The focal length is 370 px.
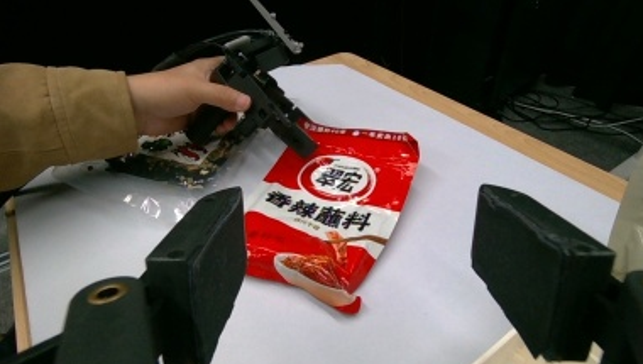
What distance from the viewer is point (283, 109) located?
439mm

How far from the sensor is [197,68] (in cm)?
38.3

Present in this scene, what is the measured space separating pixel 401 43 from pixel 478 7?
32.0 cm

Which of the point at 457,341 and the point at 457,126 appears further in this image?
the point at 457,126

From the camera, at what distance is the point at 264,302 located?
0.979ft

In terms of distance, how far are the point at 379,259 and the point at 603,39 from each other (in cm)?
199.6

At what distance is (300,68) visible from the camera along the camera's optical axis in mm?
645

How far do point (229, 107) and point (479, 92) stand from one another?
4.945 feet

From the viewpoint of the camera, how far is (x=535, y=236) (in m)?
0.071

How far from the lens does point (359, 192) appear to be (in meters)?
0.378

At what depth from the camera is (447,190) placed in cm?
39.3

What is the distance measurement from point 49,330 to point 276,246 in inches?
7.30

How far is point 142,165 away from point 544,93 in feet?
6.852

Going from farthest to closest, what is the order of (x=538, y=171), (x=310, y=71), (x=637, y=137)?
(x=637, y=137)
(x=310, y=71)
(x=538, y=171)

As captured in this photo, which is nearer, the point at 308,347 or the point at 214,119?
the point at 308,347

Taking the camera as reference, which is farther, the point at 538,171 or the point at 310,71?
the point at 310,71

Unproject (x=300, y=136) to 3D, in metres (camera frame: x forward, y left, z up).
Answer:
(0.394, 0.022, 0.049)

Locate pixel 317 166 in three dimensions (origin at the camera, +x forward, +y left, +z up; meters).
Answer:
(0.411, 0.004, 0.017)

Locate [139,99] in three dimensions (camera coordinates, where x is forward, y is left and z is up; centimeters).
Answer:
(37.2, 18.2, 8.3)

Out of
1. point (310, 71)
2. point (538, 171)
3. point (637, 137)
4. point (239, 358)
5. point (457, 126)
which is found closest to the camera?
point (239, 358)

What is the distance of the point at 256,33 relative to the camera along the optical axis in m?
0.380

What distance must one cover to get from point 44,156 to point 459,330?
15.85 inches

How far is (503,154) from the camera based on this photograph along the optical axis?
1.435 ft
